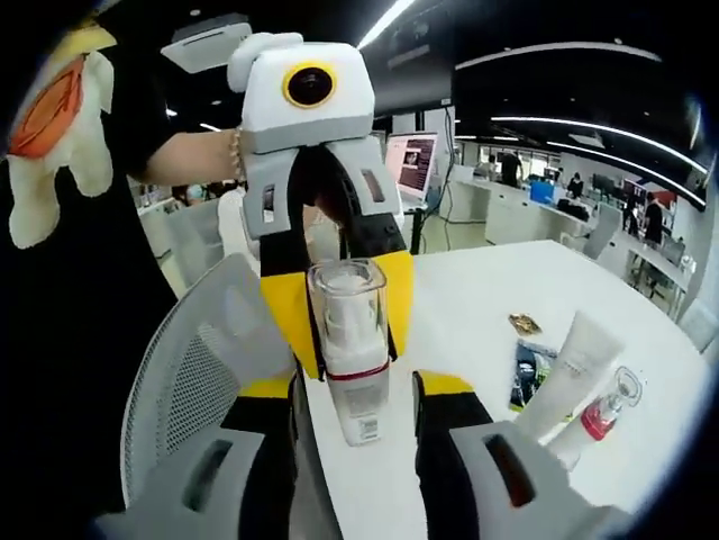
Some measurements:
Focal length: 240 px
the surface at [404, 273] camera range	11.0 centimeters
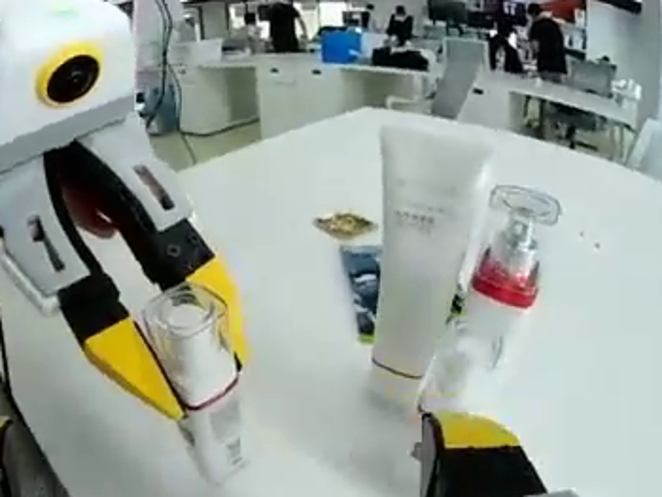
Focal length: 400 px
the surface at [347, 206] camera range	57.9 centimeters
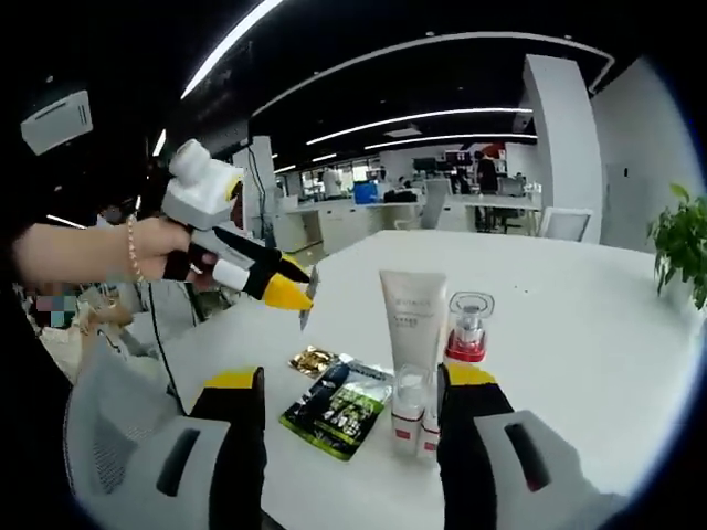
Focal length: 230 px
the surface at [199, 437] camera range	4.6 centimeters
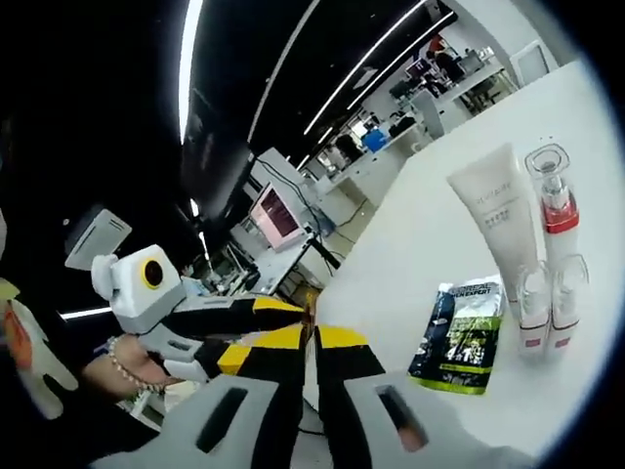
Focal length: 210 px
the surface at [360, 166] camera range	286.3 centimeters
